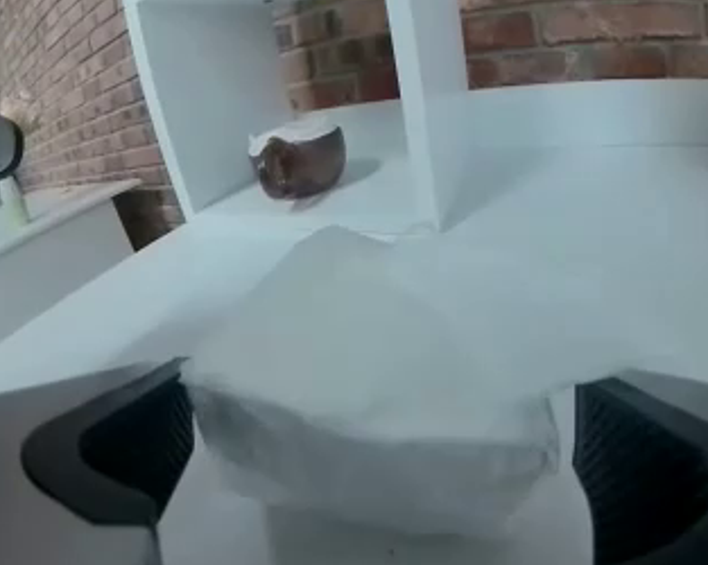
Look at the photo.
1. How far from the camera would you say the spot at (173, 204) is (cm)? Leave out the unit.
87.6
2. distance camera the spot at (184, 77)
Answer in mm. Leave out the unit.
304
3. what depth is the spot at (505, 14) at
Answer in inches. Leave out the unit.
13.5
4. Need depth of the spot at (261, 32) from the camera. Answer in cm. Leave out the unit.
38.1
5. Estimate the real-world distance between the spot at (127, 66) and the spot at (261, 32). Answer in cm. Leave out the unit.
56.1
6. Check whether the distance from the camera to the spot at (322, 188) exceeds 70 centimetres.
No
